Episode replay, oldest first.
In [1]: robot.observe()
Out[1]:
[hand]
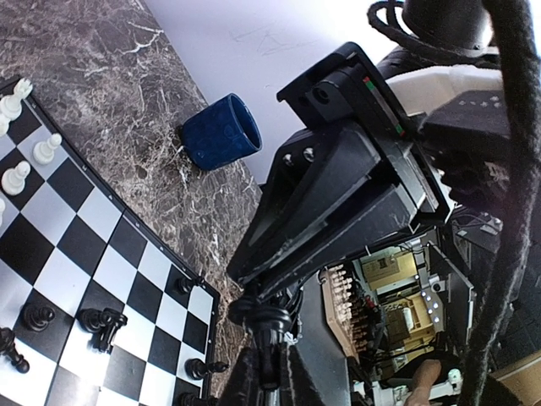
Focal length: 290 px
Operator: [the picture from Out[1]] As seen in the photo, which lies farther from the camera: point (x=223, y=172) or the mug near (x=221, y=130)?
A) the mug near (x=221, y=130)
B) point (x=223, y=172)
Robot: B
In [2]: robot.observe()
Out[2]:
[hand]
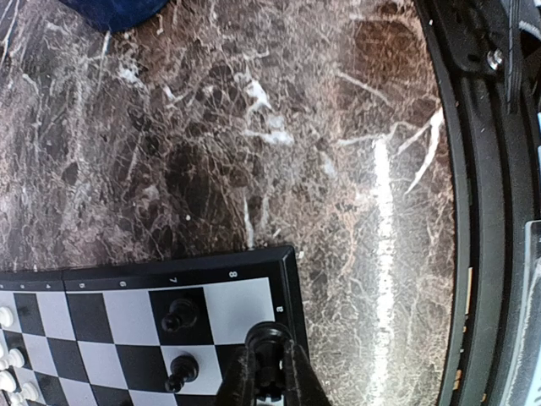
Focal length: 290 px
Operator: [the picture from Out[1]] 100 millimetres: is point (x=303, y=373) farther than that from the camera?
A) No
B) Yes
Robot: A
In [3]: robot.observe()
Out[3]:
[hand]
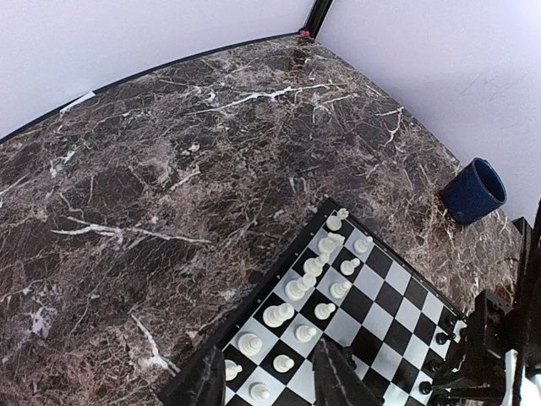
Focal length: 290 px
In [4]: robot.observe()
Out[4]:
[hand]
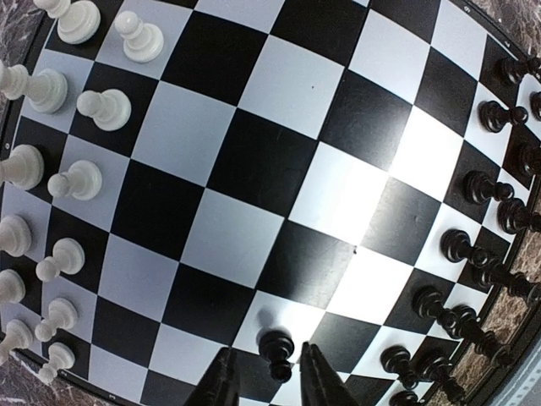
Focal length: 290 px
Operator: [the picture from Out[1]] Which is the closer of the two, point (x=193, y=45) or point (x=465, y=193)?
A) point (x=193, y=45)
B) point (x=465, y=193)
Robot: B
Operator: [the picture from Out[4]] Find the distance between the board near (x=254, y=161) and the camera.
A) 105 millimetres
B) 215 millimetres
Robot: A
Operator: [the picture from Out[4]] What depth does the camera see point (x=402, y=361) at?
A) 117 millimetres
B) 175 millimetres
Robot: A
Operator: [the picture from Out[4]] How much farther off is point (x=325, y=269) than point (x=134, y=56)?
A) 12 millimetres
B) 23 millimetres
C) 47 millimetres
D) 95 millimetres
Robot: B
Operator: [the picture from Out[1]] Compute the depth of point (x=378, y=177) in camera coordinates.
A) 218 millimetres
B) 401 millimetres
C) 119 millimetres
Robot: C
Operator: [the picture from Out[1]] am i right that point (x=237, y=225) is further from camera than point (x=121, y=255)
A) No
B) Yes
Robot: B
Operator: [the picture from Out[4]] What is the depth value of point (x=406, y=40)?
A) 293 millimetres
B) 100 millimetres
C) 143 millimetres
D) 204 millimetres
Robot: B
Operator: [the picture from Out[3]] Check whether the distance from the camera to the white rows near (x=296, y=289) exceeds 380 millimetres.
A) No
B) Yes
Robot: A
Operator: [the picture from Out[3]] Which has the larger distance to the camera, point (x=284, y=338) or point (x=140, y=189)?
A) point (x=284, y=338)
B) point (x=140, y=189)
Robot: B
